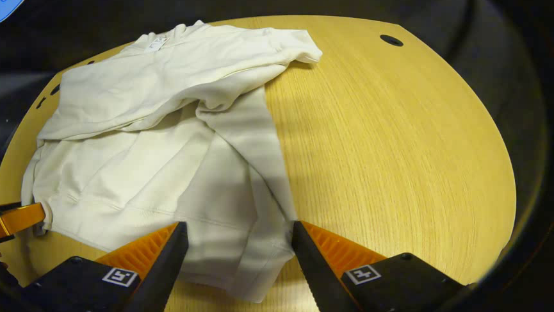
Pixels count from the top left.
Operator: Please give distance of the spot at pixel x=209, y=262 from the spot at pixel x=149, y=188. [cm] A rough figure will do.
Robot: 9cm
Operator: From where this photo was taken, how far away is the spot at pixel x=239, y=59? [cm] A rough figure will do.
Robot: 22cm
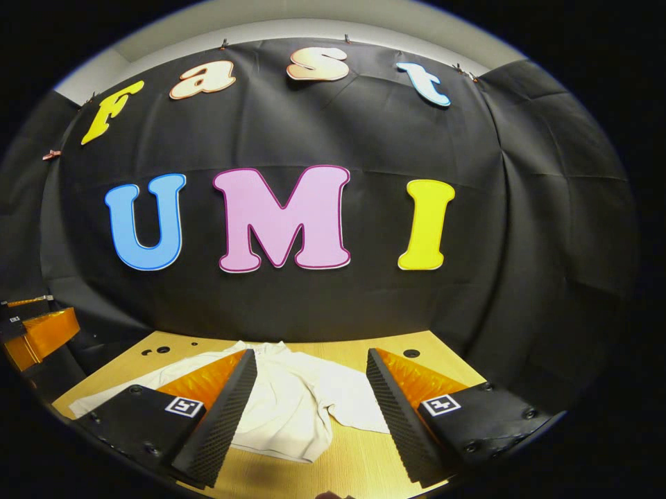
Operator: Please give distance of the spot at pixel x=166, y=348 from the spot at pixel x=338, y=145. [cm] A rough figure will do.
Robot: 91cm
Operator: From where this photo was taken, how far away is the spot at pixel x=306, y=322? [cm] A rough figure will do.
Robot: 68cm
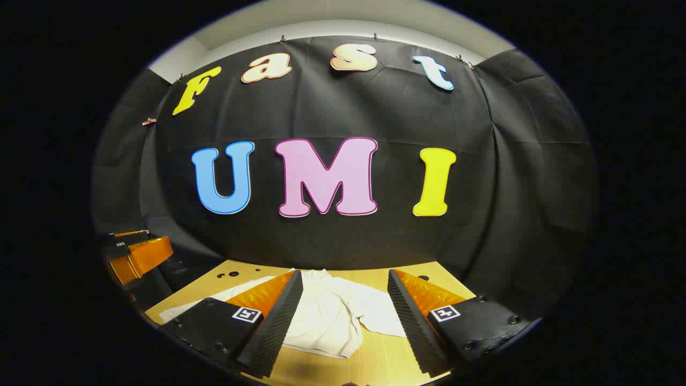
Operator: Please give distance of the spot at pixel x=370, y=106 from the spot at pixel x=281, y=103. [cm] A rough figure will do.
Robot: 34cm
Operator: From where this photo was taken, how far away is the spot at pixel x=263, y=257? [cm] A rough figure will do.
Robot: 68cm
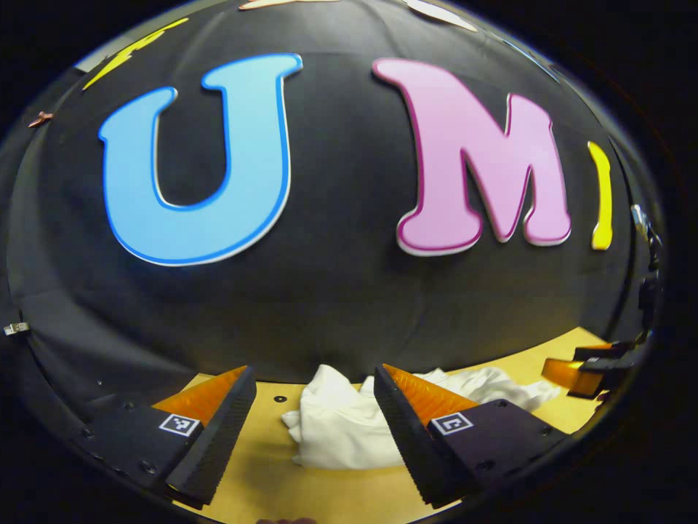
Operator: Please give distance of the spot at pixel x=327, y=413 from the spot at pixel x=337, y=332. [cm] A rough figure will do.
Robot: 16cm
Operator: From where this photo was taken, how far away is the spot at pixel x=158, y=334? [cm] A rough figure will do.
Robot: 31cm
